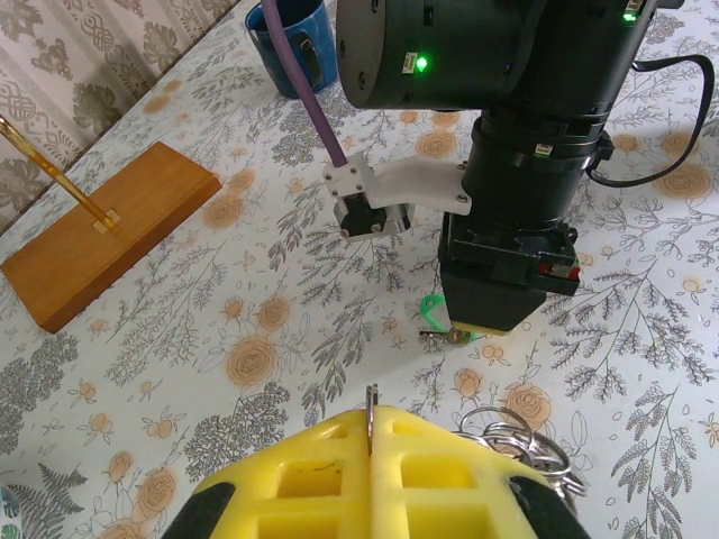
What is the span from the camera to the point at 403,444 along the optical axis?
0.074 m

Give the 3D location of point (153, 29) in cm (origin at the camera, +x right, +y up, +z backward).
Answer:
(-30.3, 34.7, -62.5)

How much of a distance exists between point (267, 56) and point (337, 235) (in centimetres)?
23.9

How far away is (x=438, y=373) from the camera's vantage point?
296mm

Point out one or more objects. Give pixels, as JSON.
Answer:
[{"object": "keyring", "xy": [371, 398]}]

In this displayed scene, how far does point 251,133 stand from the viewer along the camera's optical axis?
0.502 metres

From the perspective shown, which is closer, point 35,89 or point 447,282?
point 447,282

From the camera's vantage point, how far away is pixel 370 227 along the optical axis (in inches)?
9.53

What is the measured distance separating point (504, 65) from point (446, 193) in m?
0.074

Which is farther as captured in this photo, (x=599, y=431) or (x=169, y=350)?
(x=169, y=350)

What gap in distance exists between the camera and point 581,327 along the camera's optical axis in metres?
0.291

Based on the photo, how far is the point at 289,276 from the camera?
37.2cm

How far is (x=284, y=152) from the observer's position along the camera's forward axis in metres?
0.469

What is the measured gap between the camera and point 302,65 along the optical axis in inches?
18.30

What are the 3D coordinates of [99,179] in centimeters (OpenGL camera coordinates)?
(-31.9, 11.0, -52.5)

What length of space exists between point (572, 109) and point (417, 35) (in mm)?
76

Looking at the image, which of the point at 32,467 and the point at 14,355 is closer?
the point at 32,467
